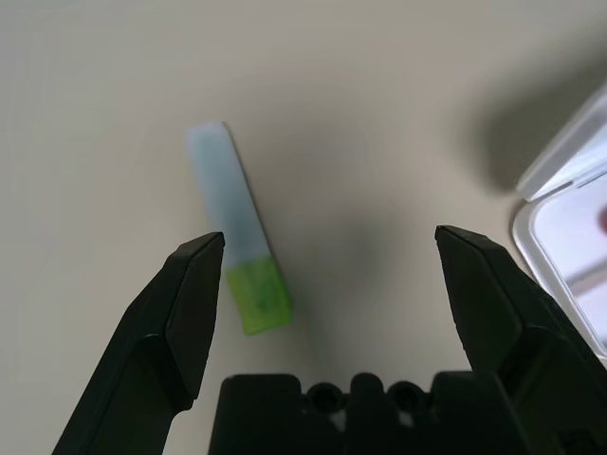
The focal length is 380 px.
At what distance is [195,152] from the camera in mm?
201

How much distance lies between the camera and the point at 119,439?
0.066 metres

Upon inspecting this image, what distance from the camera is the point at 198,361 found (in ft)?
0.309

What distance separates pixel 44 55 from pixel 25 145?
0.175 feet

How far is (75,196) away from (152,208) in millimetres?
44

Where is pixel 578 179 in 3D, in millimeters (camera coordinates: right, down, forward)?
(135, -23, 181)

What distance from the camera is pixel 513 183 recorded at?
7.66 inches

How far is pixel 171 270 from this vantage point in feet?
0.308

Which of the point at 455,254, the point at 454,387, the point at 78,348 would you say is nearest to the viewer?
the point at 454,387

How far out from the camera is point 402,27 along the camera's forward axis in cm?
20.7

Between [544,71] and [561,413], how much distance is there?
0.196 meters

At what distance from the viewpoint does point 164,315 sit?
80mm

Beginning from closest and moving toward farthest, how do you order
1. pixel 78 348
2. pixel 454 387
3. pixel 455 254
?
1. pixel 454 387
2. pixel 455 254
3. pixel 78 348

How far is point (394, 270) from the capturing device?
0.632 ft

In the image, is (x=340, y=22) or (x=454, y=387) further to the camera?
(x=340, y=22)

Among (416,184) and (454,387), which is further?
(416,184)

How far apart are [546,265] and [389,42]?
0.145 meters

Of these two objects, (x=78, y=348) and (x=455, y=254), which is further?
(x=78, y=348)

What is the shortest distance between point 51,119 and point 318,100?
150 millimetres

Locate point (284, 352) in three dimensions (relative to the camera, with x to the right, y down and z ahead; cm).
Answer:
(-0.9, 6.4, 19.0)

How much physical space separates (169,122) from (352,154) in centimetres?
10.2

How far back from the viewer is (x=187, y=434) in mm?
187

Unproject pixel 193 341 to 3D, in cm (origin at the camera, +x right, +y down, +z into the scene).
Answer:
(-2.7, 2.8, 9.2)
